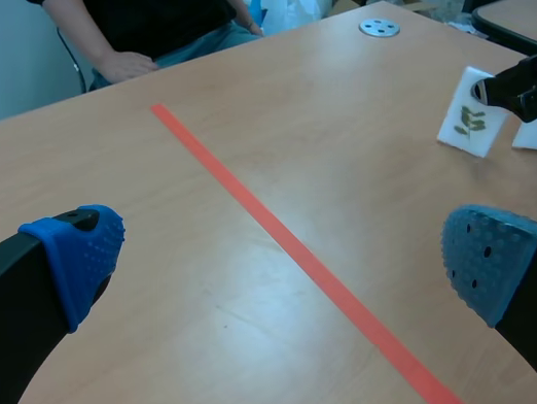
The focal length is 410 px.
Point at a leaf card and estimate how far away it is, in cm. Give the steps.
Position in the image: (468, 113)
Opposite edges: (451, 102), (503, 123)
Size in pixels = √((503 - 451)² + (123 - 102)²) = 56 px
Actual size ≈ 6.4 cm
Distance = focal length · actual size / size in pixels = 410 · 6.4 / 56 = 46.9 cm
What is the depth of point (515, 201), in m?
0.449
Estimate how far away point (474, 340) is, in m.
0.337
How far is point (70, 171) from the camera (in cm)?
50.0
